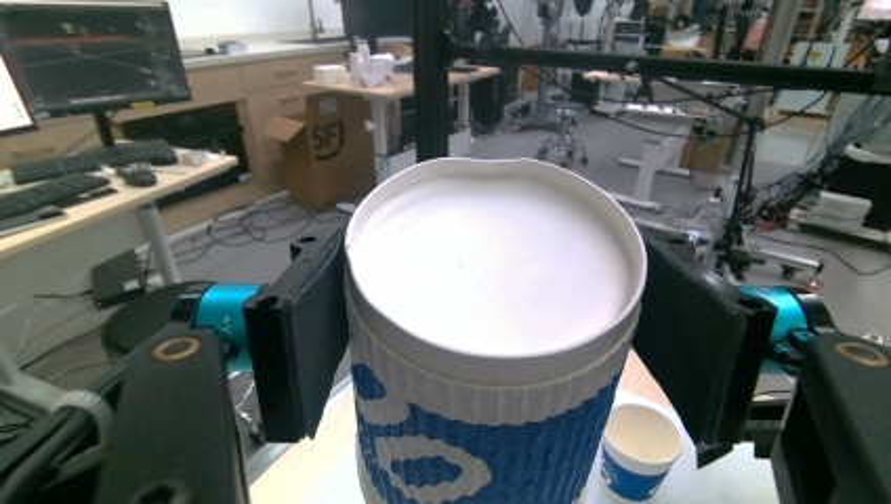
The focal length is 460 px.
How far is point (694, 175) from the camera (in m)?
3.179
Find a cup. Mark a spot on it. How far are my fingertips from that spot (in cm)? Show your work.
Where the fingertips would meet: pixel (484, 281), depth ≈ 11.4 cm
Cup: pixel (494, 347), depth ≈ 7.5 cm
Ahead = object depth - fingertip depth = 7.5 - 11.4 = -3.9 cm
Right of the fingertips ≈ -0.2 cm
Down from the fingertips ≈ 0.8 cm
Total distance = sqrt(ahead^2 + right^2 + down^2) = sqrt((-3.9)^2 + (-0.2)^2 + 0.8^2) = 4.0 cm
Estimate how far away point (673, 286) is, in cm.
8.7
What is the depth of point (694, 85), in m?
1.486
